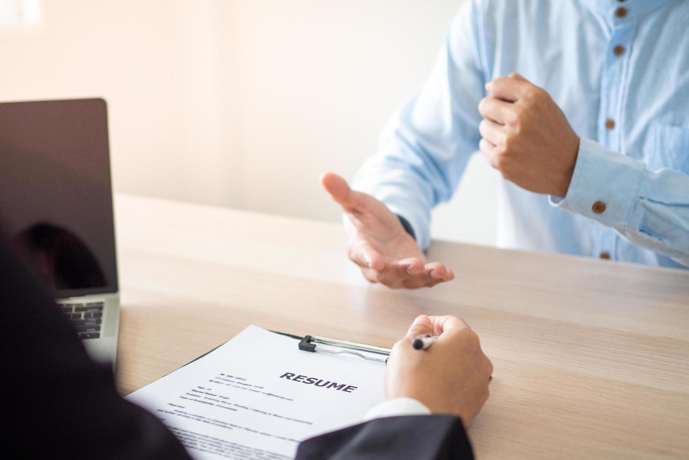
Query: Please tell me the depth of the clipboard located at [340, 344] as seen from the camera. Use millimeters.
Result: about 927 millimeters
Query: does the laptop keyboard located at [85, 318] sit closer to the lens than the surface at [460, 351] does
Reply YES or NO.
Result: NO
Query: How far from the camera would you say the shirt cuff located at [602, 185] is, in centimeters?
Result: about 116 centimeters
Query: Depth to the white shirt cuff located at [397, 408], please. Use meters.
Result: about 0.74 meters
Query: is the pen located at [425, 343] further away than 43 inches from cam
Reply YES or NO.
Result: NO
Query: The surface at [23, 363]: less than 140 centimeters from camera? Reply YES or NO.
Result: YES
